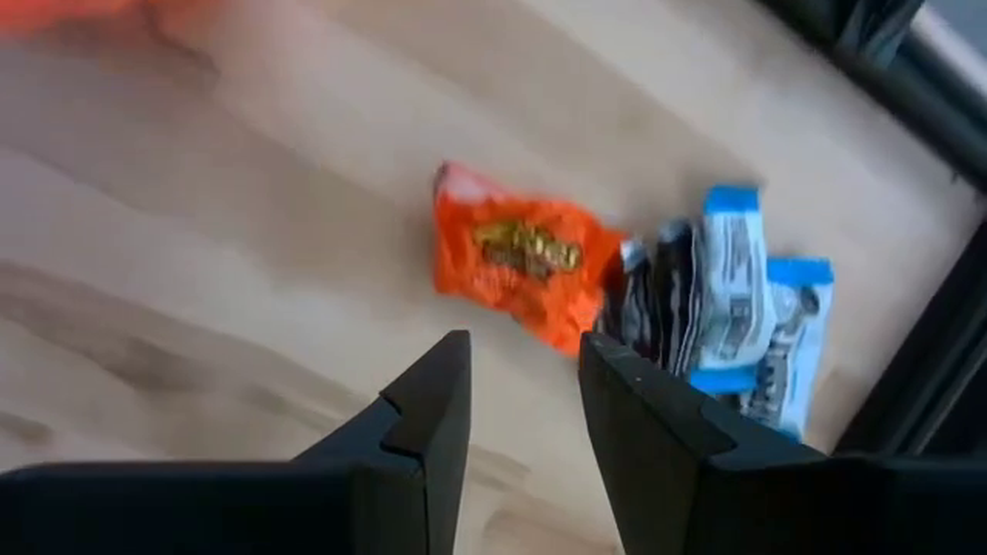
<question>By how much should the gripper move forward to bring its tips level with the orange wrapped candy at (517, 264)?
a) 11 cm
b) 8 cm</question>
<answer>b)</answer>
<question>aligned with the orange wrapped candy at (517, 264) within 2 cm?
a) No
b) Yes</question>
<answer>b)</answer>
